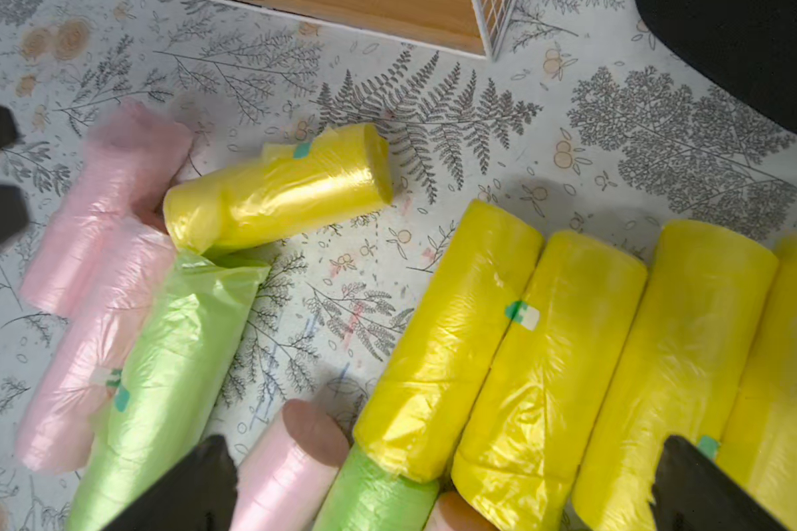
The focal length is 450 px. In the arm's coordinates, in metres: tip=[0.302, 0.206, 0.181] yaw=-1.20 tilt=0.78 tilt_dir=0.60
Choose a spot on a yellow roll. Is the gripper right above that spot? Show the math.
Yellow roll: pixel (527, 430)
Spot straight below the gripper: (503, 400)
Gap right in the image ≈ 0.011 m
Gap up in the image ≈ -0.012 m
Image right, in the arm's axes = (cos(yaw), sin(yaw)) = (cos(-1.20), sin(-1.20)) = (0.362, -0.932)
Image up, in the arm's axes = (-sin(yaw), cos(yaw)) = (0.932, 0.362)
Move = gap right × image right + gap up × image up = 0.011 × (0.362, -0.932) + (-0.012) × (0.932, 0.362) = (-0.007, -0.015) m
Goal = tip + move = (0.302, 0.206) + (-0.007, -0.015) = (0.295, 0.191) m
Length of the move = √((-0.007)² + (-0.015)²) = 0.017 m
Lined up (within 0.02 m)? 0.017 < 0.02, so yes
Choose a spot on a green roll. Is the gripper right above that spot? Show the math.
Green roll: pixel (155, 417)
Spot straight below the gripper: (503, 400)
Gap right in the image ≈ -0.193 m
Gap up in the image ≈ -0.013 m
Image right, in the arm's axes = (cos(yaw), sin(yaw)) = (cos(-1.20), sin(-1.20)) = (0.362, -0.932)
Image up, in the arm's axes = (-sin(yaw), cos(yaw)) = (0.932, 0.362)
Move = gap right × image right + gap up × image up = -0.193 × (0.362, -0.932) + (-0.013) × (0.932, 0.362) = (-0.082, 0.175) m
Goal = tip + move = (0.302, 0.206) + (-0.082, 0.175) = (0.220, 0.381) m
Length of the move = √((-0.082)² + 0.175²) = 0.193 m
Lined up (within 0.02 m)? 0.193 ≥ 0.02, so no
